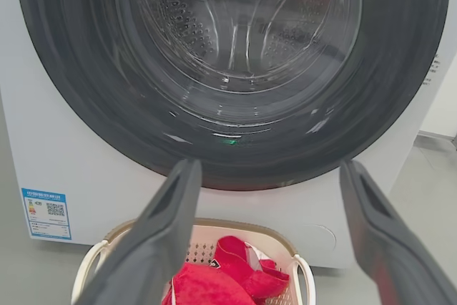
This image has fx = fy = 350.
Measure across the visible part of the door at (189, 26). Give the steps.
Actual span ≈ 40.5 cm
Endpoints: (26, 26), (443, 26)
Apparent span = 443 - 26 = 417 px
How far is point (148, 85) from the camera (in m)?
0.39
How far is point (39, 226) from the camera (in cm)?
50.8
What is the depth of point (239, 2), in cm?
39.6
